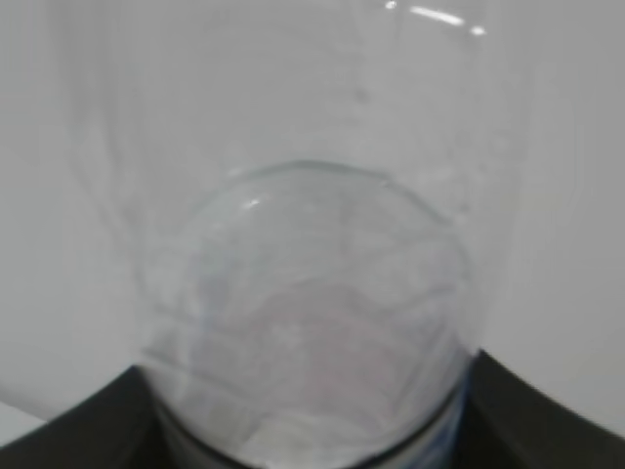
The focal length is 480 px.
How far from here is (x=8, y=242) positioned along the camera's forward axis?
453mm

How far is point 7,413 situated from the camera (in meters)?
0.500

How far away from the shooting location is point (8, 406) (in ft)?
1.673

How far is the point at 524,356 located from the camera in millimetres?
418

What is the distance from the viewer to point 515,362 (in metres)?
0.421

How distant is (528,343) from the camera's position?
1.359 feet

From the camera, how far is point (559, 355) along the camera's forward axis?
41.1cm
